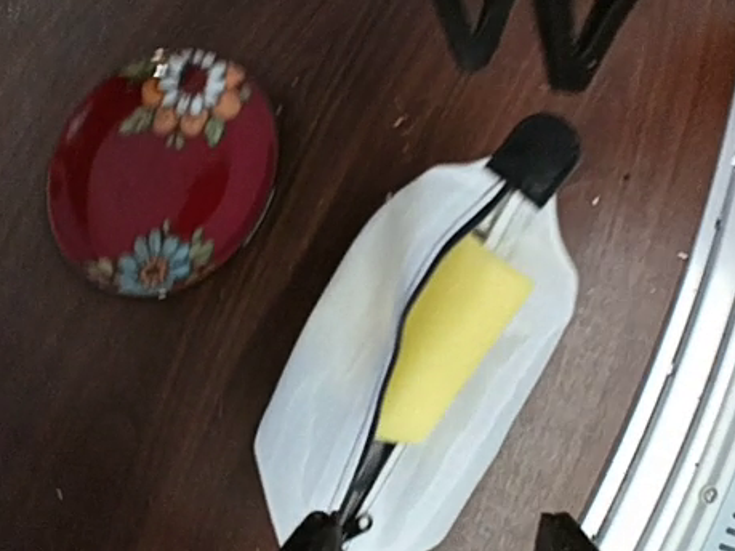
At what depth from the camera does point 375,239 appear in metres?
0.23

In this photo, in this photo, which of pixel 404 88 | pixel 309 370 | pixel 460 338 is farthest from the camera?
pixel 404 88

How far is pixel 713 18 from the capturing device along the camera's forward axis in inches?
13.10

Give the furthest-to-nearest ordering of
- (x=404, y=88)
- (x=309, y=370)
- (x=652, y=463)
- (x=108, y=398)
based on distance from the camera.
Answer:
(x=404, y=88) → (x=108, y=398) → (x=652, y=463) → (x=309, y=370)

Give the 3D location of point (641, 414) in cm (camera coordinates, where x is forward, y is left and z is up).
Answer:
(28.4, -16.1, -8.4)

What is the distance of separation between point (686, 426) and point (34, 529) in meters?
0.42

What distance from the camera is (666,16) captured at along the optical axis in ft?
1.09

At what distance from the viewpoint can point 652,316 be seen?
29.4cm

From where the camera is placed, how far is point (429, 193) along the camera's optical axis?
8.54 inches

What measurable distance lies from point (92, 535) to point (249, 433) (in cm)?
13.1

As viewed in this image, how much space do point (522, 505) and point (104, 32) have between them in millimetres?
426

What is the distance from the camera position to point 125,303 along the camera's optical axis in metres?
0.31

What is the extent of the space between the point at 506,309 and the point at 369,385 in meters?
0.06

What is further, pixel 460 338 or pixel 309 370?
pixel 309 370

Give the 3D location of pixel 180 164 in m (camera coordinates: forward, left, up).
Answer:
(0.315, 0.116, 0.067)

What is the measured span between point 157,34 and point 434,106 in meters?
0.21

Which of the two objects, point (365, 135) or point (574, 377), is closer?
point (574, 377)

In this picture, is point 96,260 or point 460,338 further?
point 96,260

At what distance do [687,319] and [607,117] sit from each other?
5.58 inches

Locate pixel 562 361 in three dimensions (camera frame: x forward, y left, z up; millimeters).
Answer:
(292, -111, -50)

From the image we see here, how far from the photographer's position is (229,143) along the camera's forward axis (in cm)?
31.5

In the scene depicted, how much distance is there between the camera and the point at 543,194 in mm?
210

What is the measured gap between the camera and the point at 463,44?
0.737ft
